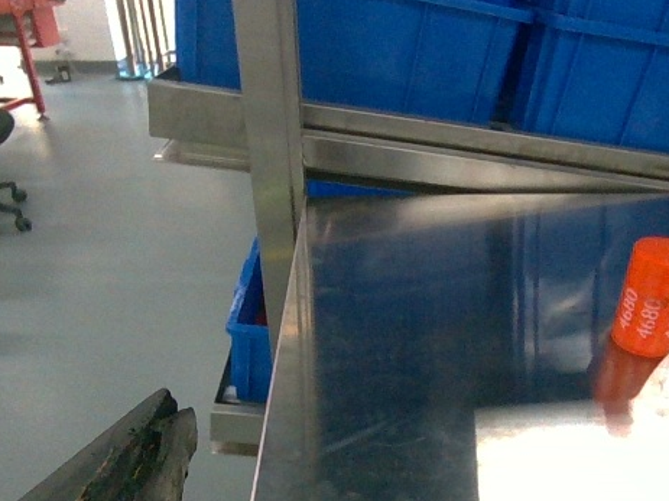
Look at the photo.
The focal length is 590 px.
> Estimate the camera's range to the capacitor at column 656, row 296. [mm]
408 mm
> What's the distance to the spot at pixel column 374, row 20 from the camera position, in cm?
78.2 cm
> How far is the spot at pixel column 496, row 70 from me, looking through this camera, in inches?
31.9 in
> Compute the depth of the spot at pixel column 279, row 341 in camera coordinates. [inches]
18.6 in
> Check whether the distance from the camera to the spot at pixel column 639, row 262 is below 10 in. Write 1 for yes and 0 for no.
0
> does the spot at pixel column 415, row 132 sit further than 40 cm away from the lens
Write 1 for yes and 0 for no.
1
